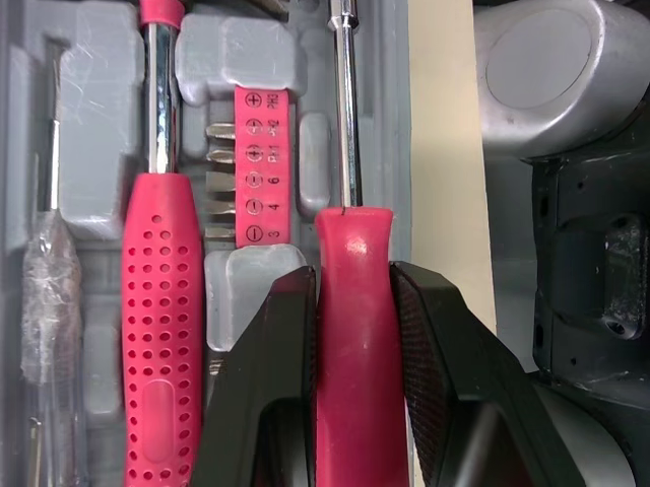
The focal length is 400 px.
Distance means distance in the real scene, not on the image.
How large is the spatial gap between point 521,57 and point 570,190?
82mm

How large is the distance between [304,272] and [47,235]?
2.92 inches

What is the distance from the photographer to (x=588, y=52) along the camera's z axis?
0.205 m

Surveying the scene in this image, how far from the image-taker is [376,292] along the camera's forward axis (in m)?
0.088

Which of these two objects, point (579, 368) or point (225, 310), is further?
point (579, 368)

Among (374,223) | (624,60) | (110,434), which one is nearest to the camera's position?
(374,223)

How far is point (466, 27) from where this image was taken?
139mm

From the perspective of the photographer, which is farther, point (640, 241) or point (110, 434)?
point (640, 241)

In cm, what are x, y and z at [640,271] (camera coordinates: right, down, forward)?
(14.1, 1.2, 17.4)

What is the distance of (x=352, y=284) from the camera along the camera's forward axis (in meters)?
0.088

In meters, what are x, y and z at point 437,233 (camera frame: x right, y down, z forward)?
(0.039, -0.004, 0.137)

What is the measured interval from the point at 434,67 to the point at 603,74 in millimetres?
130

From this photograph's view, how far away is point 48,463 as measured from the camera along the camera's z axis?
0.110 metres

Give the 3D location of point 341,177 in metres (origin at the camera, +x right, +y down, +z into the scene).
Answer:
(0.005, -0.018, 0.106)

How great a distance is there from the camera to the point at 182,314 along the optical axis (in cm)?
11.0

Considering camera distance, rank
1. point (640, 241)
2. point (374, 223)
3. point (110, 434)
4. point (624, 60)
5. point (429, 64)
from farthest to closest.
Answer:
point (624, 60)
point (640, 241)
point (429, 64)
point (110, 434)
point (374, 223)

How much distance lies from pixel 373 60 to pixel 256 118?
0.041 meters

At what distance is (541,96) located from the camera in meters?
0.220

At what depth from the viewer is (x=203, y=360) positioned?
116 millimetres

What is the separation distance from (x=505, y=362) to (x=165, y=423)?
9.1 centimetres

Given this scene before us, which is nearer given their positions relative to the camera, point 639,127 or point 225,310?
point 225,310

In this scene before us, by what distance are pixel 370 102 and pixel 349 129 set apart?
0.89 inches

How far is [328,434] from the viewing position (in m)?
0.082
